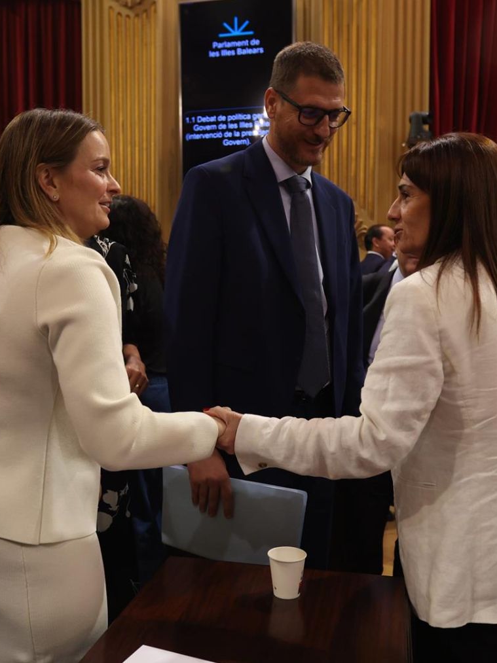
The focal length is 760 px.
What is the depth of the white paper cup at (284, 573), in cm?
121.3
